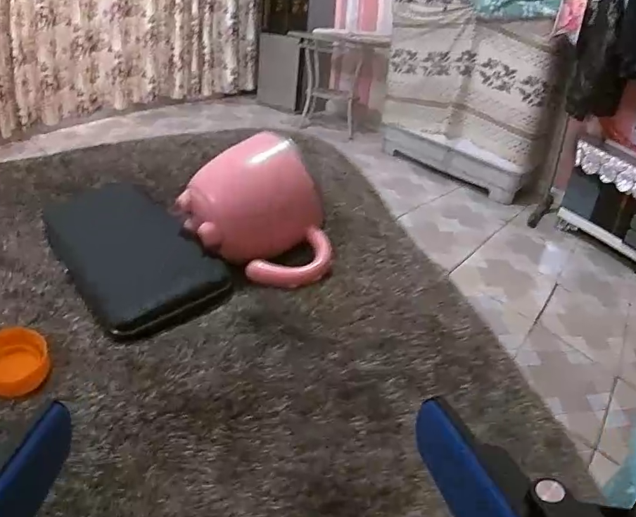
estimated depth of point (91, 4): 1.84 m
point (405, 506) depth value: 0.15 m
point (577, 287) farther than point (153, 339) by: 1.12 m
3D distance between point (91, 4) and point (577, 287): 2.63 m
